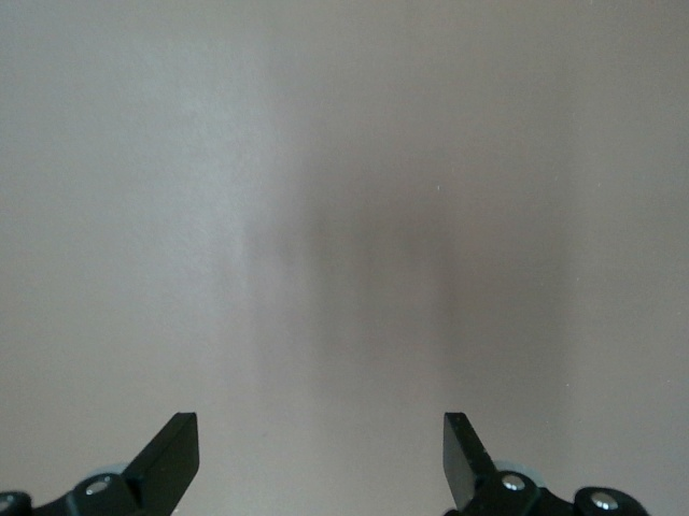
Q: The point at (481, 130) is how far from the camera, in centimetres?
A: That's 34.1 cm.
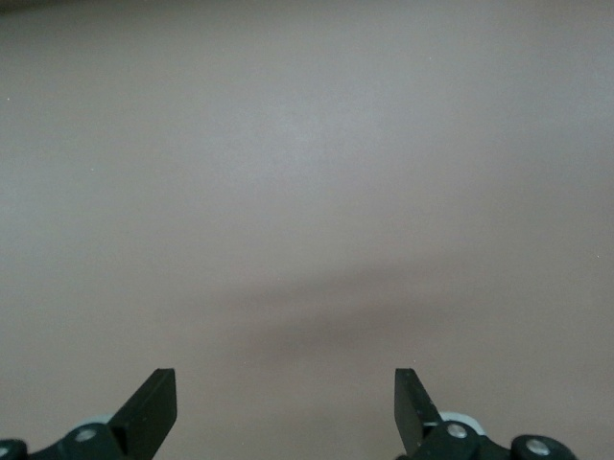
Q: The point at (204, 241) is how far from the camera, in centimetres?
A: That's 61.3 cm.
